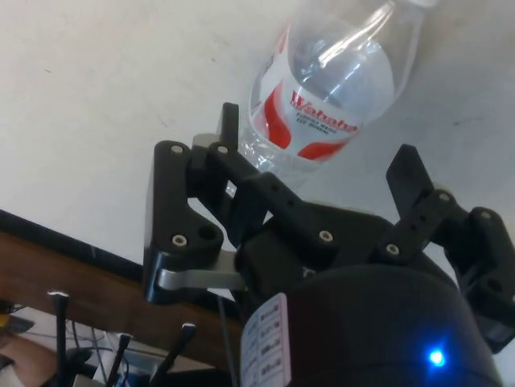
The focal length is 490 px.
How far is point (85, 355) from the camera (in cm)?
155.0
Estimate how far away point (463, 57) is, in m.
0.278
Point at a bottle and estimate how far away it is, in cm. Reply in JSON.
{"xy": [336, 68], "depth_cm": 23.2}
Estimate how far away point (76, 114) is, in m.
0.385
